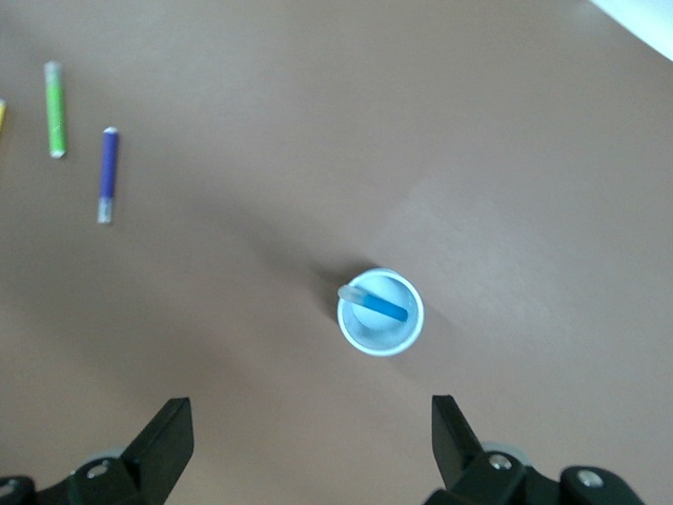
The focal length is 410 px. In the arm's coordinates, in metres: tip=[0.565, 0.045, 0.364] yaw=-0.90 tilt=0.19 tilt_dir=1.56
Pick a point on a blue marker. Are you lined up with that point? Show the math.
Blue marker: pixel (349, 294)
Going straight down, the gripper lands at: (365, 308)
Error right in the picture: about -0.014 m
Error up in the picture: about 0.019 m
Picture right, in the arm's axes = (cos(yaw), sin(yaw)) = (cos(-0.90), sin(-0.90)) = (0.622, -0.783)
Picture up, in the arm's axes = (-sin(yaw), cos(yaw)) = (0.783, 0.622)
Move = error right * picture right + error up * picture up = -0.014 * (0.622, -0.783) + 0.019 * (0.783, 0.622) = (0.006, 0.023) m
Goal = tip + move = (0.565, 0.045) + (0.006, 0.023) = (0.571, 0.068) m
Length of the move = sqrt(0.006^2 + 0.023^2) = 0.024 m
Lined up (within 0.02 m)? 0.024 >= 0.02, so no
